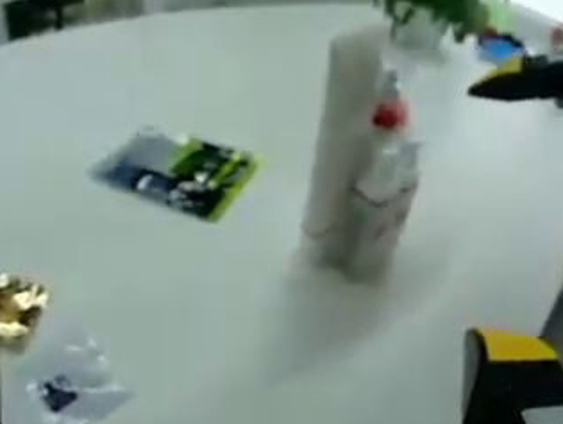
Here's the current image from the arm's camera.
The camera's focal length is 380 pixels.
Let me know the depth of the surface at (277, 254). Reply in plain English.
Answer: The surface at (277, 254) appears at a camera distance of 331mm.
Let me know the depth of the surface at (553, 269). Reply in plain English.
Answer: The surface at (553, 269) appears at a camera distance of 341mm.
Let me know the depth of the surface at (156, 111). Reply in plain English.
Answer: The surface at (156, 111) appears at a camera distance of 508mm.
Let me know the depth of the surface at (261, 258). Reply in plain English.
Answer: The surface at (261, 258) appears at a camera distance of 326mm.
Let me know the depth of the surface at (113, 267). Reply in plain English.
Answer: The surface at (113, 267) appears at a camera distance of 293mm.
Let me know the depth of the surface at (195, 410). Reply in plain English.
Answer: The surface at (195, 410) appears at a camera distance of 216mm.
